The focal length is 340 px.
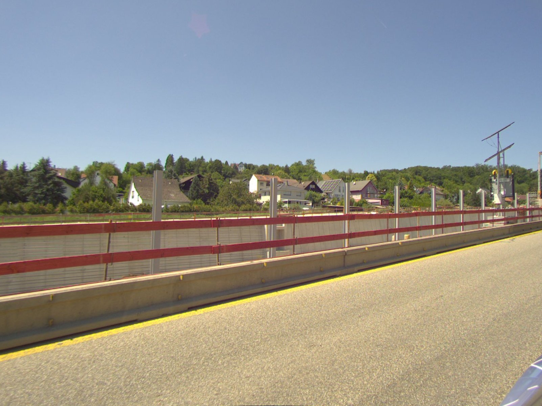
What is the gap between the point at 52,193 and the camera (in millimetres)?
61436

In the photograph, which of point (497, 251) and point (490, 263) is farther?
point (497, 251)

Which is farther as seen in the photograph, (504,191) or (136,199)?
(136,199)

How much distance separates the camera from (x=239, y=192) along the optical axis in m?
76.5

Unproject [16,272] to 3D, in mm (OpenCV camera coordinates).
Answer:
(-19089, 5027, 25283)

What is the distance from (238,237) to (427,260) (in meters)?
30.8

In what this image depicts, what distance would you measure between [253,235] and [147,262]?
12.7 metres

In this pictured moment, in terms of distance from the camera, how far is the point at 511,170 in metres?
21.6

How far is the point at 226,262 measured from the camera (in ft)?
121

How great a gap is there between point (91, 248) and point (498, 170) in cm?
3163

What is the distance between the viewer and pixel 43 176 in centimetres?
6081

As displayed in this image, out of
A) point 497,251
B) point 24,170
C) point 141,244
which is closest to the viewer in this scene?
point 497,251

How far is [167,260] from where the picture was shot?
32.7 meters

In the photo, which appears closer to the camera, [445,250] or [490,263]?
[490,263]

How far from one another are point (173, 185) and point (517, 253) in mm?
70613

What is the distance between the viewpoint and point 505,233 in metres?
14.3

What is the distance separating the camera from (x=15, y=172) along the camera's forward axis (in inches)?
2520

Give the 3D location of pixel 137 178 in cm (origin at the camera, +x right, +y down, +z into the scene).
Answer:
(-2820, -491, 7063)

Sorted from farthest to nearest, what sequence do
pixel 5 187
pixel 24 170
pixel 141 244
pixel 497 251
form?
pixel 24 170
pixel 5 187
pixel 141 244
pixel 497 251

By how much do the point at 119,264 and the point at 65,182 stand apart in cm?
5865

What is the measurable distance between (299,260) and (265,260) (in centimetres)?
504

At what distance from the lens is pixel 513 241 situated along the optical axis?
1247 centimetres

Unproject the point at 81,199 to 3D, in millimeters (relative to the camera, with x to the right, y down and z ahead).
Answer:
(-33643, -530, 59683)
